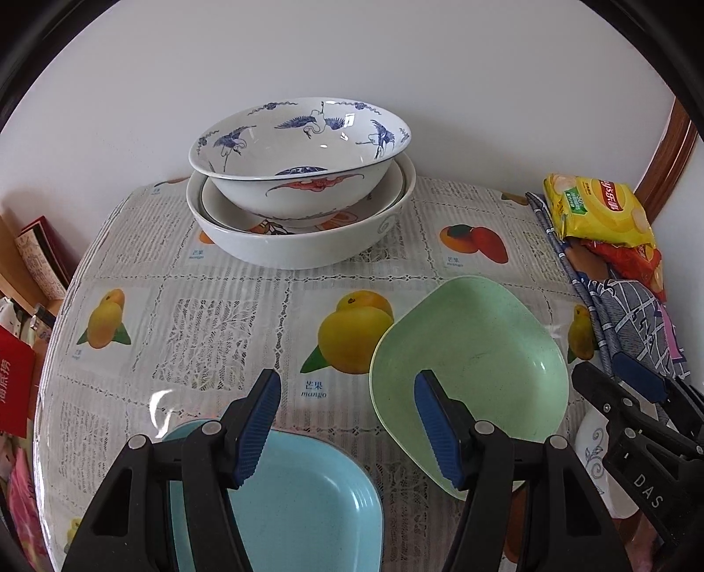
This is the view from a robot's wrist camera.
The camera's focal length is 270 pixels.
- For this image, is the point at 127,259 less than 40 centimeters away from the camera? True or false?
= True.
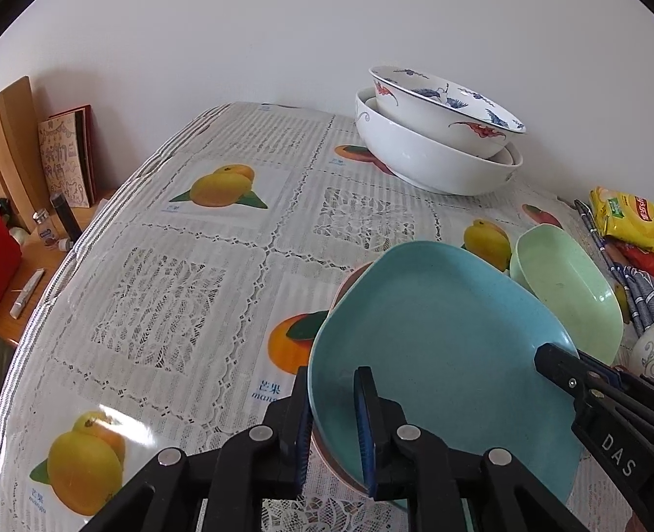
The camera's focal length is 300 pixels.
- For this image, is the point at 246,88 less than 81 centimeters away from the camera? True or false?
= True.
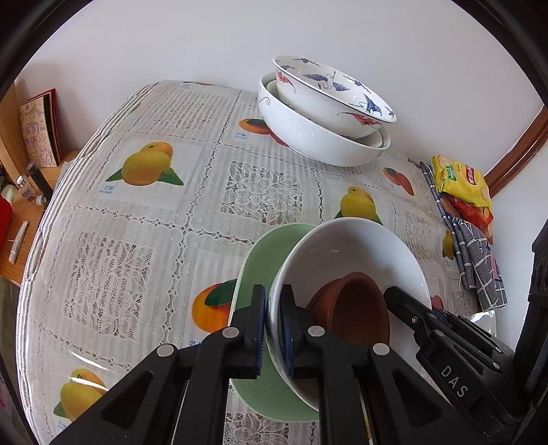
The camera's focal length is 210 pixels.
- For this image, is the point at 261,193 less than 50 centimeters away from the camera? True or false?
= True.
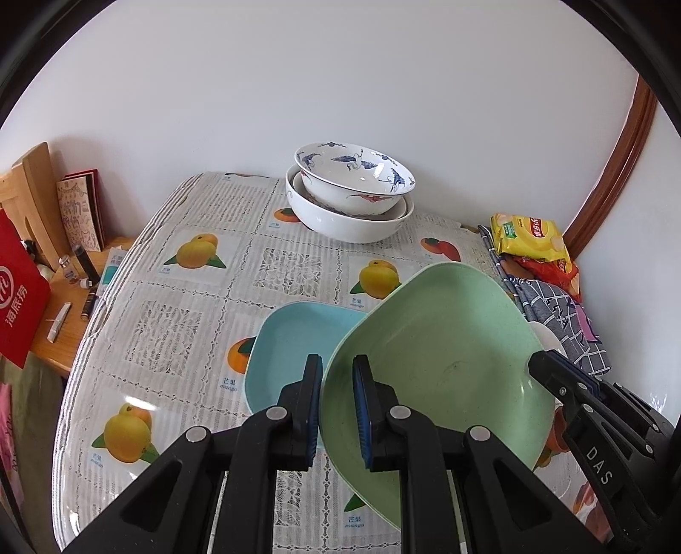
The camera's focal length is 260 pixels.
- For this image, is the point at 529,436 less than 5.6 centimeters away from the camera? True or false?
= False.
